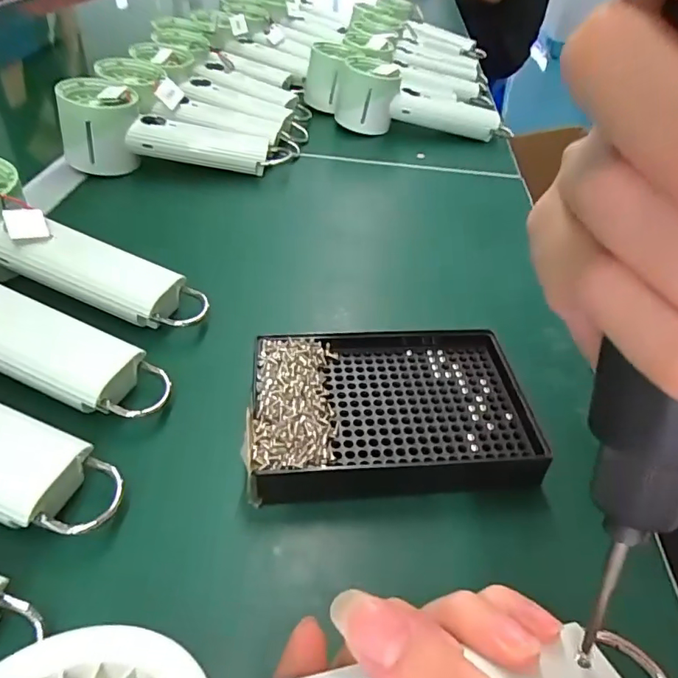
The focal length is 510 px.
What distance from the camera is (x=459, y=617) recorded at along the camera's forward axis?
156 mm

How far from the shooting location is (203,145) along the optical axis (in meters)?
0.462

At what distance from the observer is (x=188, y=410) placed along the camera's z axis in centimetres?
28.1

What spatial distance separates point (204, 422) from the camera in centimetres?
28.0

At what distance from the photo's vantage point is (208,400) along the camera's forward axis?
29.0 centimetres

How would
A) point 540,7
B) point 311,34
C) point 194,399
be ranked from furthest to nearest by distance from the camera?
point 540,7
point 311,34
point 194,399

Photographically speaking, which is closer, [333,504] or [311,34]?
[333,504]

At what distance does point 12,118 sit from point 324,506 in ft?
4.908

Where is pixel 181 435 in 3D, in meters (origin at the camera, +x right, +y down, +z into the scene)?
(-0.083, 0.051, 0.270)

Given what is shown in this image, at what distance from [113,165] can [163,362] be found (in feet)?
0.798

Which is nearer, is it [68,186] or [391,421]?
[391,421]

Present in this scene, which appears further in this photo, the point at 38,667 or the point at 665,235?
the point at 38,667

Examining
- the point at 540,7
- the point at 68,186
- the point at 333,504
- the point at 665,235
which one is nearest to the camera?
the point at 665,235

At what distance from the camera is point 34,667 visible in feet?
0.412

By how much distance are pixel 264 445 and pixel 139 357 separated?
90 mm

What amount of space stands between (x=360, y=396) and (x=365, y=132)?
39.1 centimetres

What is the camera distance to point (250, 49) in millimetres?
658

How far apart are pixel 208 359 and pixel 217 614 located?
146 mm

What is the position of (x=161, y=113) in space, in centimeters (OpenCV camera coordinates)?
(-16.6, -21.1, 48.1)

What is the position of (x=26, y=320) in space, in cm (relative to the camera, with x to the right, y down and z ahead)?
(-16.3, -0.9, 26.7)

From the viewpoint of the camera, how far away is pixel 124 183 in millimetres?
454

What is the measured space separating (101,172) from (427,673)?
45.5cm

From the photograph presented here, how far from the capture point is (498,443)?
0.252 m
